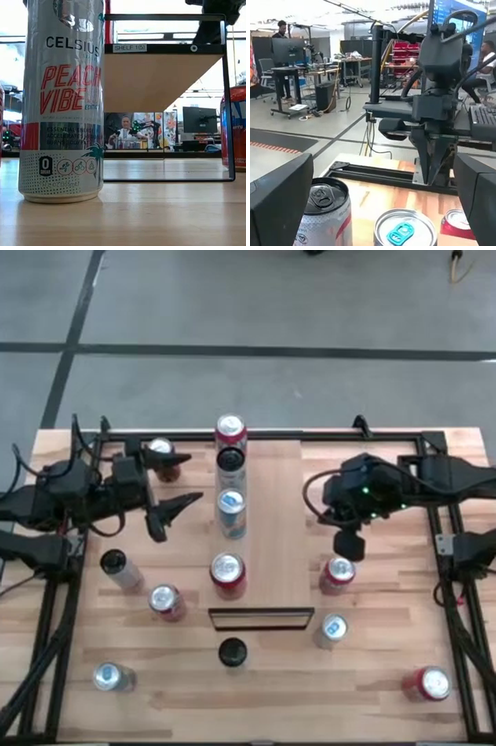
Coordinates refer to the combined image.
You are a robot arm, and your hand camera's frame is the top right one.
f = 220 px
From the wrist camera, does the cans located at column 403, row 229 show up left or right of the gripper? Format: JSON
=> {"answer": "right"}
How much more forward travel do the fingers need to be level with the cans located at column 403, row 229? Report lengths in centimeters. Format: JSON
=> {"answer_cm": 4.7}
